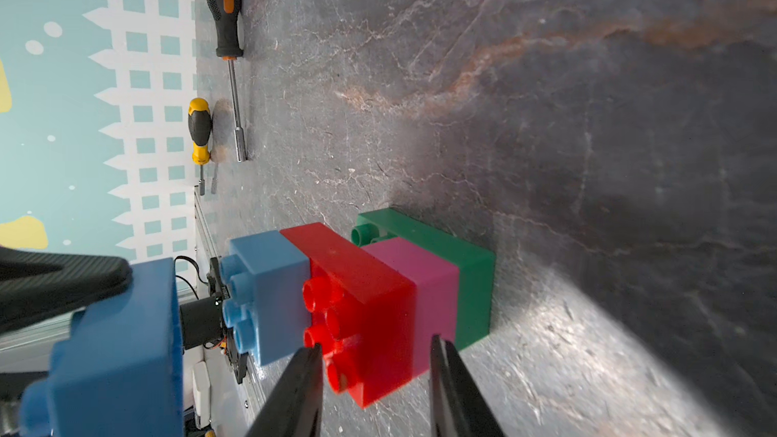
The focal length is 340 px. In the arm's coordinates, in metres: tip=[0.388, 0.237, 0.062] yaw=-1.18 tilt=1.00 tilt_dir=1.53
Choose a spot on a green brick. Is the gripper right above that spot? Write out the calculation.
Green brick: pixel (381, 224)
Spot straight below the gripper: (501, 323)
Gap right in the image ~ -0.050 m
Gap up in the image ~ 0.026 m
Image right, in the arm's axes = (cos(yaw), sin(yaw)) = (cos(-1.18), sin(-1.18)) = (0.381, -0.925)
Image up, in the arm's axes = (-sin(yaw), cos(yaw)) = (0.925, 0.381)
Move = gap right * image right + gap up * image up = -0.050 * (0.381, -0.925) + 0.026 * (0.925, 0.381) = (0.005, 0.056) m
Goal = tip + move = (0.388, 0.237) + (0.005, 0.056) = (0.393, 0.293) m
Length of the move = sqrt(0.005**2 + 0.056**2) = 0.056 m
Lined up (within 0.02 m)? 0.056 >= 0.02, so no
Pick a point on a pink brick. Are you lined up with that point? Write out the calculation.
Pink brick: pixel (433, 274)
Spot straight below the gripper: (501, 323)
Gap right in the image ~ -0.006 m
Gap up in the image ~ 0.021 m
Image right, in the arm's axes = (cos(yaw), sin(yaw)) = (cos(-1.18), sin(-1.18)) = (0.381, -0.925)
Image up, in the arm's axes = (-sin(yaw), cos(yaw)) = (0.925, 0.381)
Move = gap right * image right + gap up * image up = -0.006 * (0.381, -0.925) + 0.021 * (0.925, 0.381) = (0.017, 0.014) m
Goal = tip + move = (0.388, 0.237) + (0.017, 0.014) = (0.405, 0.251) m
Length of the move = sqrt(0.017**2 + 0.014**2) = 0.022 m
Lined up (within 0.02 m)? 0.022 >= 0.02, so no
